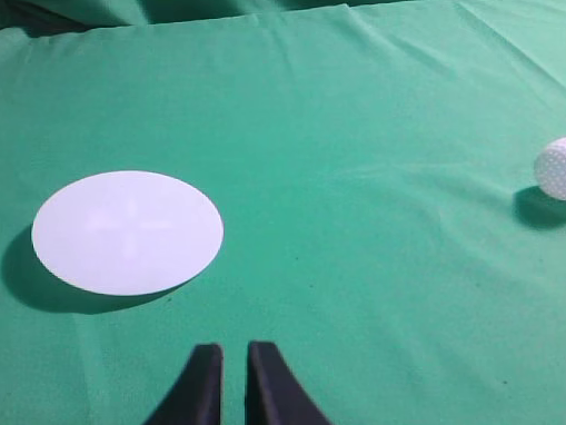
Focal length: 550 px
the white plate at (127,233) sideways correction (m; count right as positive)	-0.067
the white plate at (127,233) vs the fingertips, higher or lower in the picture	higher
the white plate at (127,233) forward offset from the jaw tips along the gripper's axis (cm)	22.4
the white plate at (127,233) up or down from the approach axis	down
